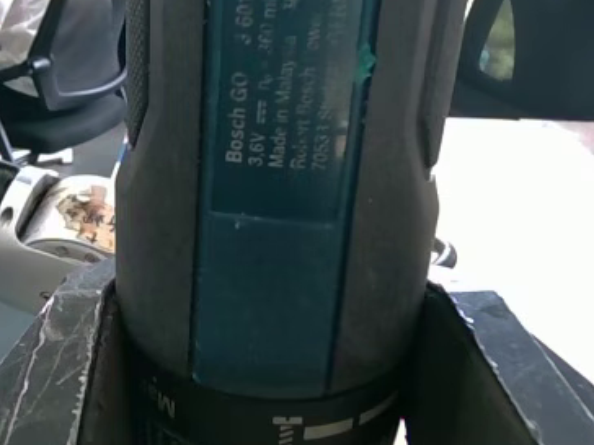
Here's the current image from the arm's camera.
> Judging by depth only, is the spot at pixel [38, 268] nearer to the viewer than the spot at pixel [328, 370]? Return a boolean.
False
> Judging by depth only, is the spot at pixel [397, 361] nearer to the viewer than the spot at pixel [483, 259]? Return a boolean.
True
> Let me know the depth of the spot at pixel [284, 409]. Measure in cm.
The distance from the camera to the spot at pixel [284, 409] is 7.3 cm.
> Could you estimate how far the spot at pixel [132, 167] is from the camera, in cm?
From where the picture was taken, the spot at pixel [132, 167] is about 6.6 cm away.
> In this photo, does the spot at pixel [35, 365] lie less than 13 cm from the point the shot was taken from? Return a boolean.
True
> distance the spot at pixel [397, 361] and the spot at pixel [38, 268]
Measure in cm.
The actual distance between the spot at pixel [397, 361] and the spot at pixel [38, 268] is close to 19.1 cm.
